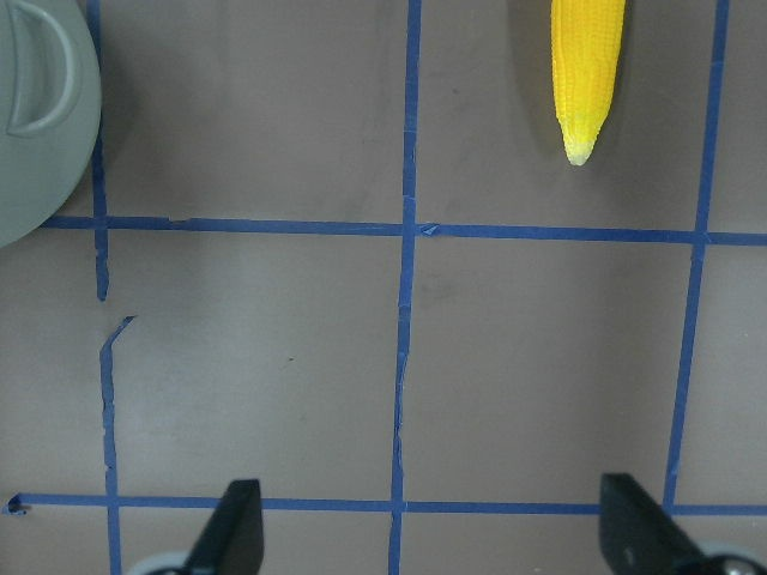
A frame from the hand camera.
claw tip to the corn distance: 34 centimeters
